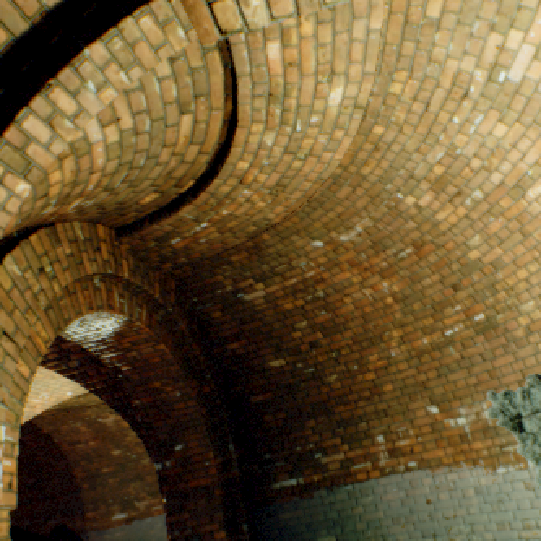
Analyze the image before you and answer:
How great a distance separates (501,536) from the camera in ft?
15.0

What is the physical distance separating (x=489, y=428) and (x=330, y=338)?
1987 millimetres

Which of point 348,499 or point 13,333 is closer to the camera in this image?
point 13,333

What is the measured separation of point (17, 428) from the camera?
3.08 m

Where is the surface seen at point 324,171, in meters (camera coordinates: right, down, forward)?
(0.44, -0.72, 4.14)

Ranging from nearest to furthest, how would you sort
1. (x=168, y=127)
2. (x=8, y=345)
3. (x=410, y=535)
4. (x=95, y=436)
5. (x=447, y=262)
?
(x=8, y=345)
(x=168, y=127)
(x=447, y=262)
(x=410, y=535)
(x=95, y=436)

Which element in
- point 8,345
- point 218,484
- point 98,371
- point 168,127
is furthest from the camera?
point 98,371

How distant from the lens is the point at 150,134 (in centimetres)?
346

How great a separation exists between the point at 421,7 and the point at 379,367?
3.71 meters

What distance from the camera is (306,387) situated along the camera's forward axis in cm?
613

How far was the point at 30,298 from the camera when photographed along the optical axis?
3337 millimetres

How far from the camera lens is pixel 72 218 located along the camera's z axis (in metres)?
4.14

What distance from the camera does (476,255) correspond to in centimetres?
451

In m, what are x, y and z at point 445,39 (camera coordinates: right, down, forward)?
(1.02, -1.27, 3.12)

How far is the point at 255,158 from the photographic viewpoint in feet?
12.7

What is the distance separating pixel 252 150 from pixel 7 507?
264 cm

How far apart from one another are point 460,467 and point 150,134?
425cm

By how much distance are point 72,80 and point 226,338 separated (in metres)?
4.01

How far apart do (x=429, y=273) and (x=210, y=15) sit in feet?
10.3

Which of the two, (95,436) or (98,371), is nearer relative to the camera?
(98,371)

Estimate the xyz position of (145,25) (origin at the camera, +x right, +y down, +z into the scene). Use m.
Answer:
(-0.52, -1.03, 2.57)

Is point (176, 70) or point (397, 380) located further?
point (397, 380)

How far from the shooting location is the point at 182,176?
4099mm
